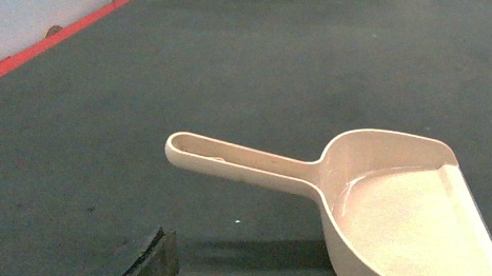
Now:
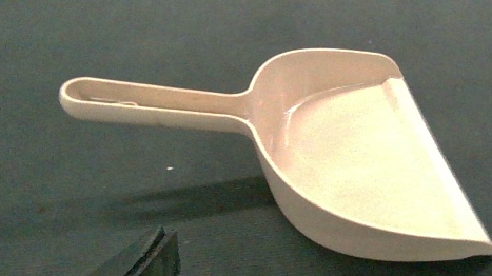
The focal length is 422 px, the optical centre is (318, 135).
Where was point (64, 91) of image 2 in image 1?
[170, 141]
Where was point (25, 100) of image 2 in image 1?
[120, 145]
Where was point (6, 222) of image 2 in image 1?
[94, 249]
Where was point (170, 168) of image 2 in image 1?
[237, 221]
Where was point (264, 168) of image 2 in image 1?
[326, 231]
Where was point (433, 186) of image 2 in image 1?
[483, 273]
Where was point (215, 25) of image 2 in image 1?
[287, 98]
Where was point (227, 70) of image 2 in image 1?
[295, 139]
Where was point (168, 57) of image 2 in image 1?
[243, 121]
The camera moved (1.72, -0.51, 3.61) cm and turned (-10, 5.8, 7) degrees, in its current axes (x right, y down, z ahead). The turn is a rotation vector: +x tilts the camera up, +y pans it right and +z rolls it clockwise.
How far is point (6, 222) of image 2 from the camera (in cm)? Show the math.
Same point in image 1: (94, 249)
Lens distortion: small
Corrected for the turn = (94, 249) rotated by (10, -5.8, -7) degrees = (58, 207)
Disparity in x = 58 − 6 = 52 px
Pixels from centre = 58 − 318 = -260 px
Depth = (focal length × move right − pixels from centre × move ahead) / disparity = (422 × 1.72 − (-260) × 3.61) / 52 = (725.84 − (-938.6)) / 52 = 1664.44 / 52 = 32.0 cm
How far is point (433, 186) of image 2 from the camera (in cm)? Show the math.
Same point in image 1: (483, 273)
Lens distortion: small
Corrected for the turn = (483, 273) rotated by (10, -5.8, -7) degrees = (441, 175)
Disparity in y = 175 − 186 = -11 px
Pixels from centre = 175 − 135 = 40 px
Depth = (focal length × move down − pixels from centre × move ahead) / disparity = (422 × (-0.51) − 40 × 3.61) / (-11) = (-215.22 − 144.4) / (-11) = -359.62 / (-11) = 32.7 cm
